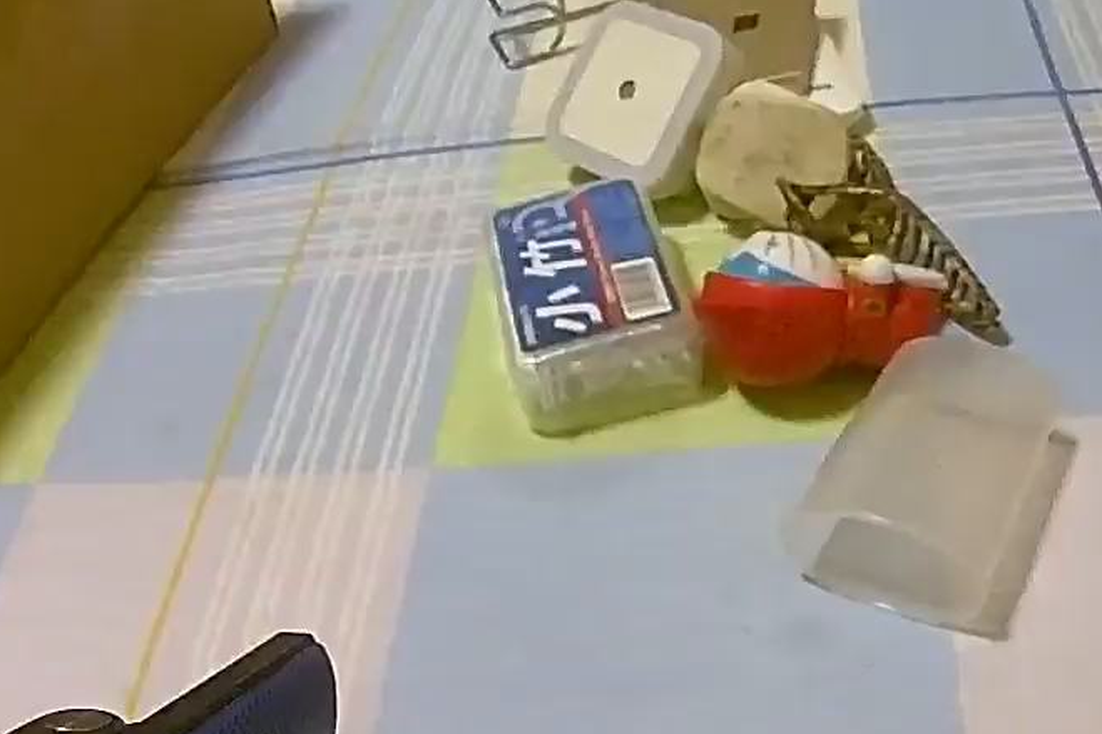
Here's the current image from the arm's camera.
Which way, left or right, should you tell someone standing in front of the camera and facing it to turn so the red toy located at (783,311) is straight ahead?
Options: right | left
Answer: left
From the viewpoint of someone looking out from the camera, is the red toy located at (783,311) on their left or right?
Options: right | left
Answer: right
